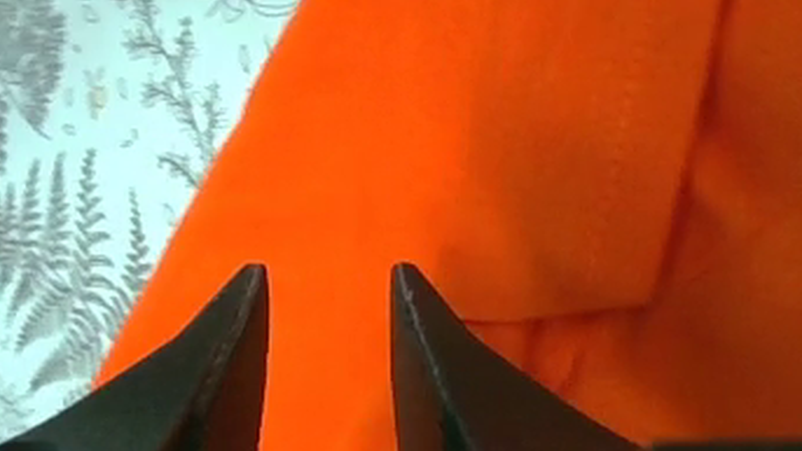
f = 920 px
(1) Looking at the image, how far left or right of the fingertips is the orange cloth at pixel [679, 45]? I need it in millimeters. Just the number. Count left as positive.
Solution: -68
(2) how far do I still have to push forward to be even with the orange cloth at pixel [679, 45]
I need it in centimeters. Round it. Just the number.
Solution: 5
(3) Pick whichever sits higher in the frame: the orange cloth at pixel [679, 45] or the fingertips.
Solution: the orange cloth at pixel [679, 45]
